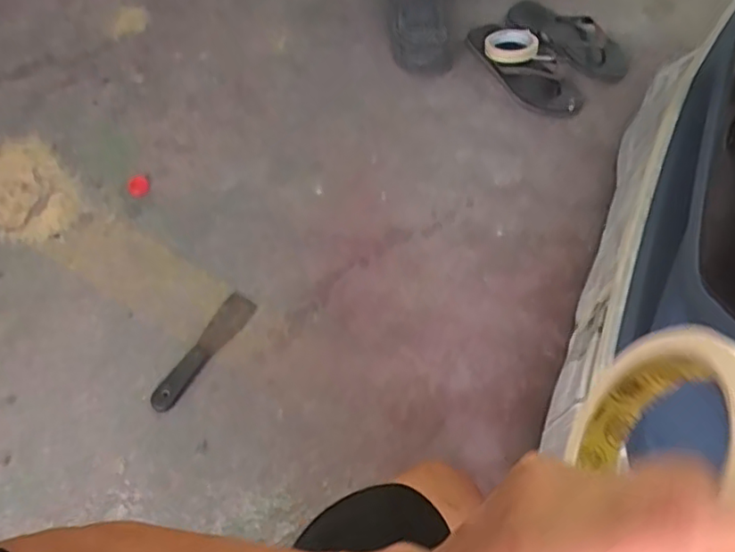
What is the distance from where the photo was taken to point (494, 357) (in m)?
0.871

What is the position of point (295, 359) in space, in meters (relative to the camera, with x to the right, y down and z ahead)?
(-0.103, 0.120, 0.864)

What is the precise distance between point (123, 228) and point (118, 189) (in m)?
0.073

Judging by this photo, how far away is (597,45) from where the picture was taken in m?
1.168

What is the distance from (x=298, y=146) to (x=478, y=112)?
1.116ft

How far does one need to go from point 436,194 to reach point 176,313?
463 millimetres

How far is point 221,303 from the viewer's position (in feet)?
3.014

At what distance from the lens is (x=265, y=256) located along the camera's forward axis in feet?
3.095

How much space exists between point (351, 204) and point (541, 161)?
349mm

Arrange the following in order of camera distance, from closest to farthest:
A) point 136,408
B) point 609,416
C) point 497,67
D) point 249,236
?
point 609,416 < point 136,408 < point 249,236 < point 497,67

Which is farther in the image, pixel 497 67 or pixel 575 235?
pixel 497 67

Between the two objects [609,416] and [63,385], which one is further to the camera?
[63,385]

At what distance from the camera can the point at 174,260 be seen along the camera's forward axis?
988 millimetres

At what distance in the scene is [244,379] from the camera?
0.851 metres

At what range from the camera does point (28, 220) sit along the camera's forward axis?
3.639 ft

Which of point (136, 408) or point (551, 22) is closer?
point (136, 408)

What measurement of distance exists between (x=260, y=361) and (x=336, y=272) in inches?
7.02

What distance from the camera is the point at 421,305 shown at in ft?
2.910

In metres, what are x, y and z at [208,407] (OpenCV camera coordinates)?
(-0.220, 0.182, 0.832)

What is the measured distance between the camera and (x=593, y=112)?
1.101 metres

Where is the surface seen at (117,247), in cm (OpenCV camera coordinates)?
(-42.3, -4.7, 101.8)

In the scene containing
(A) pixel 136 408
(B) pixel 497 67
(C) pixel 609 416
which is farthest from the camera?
(B) pixel 497 67

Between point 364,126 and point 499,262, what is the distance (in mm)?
339
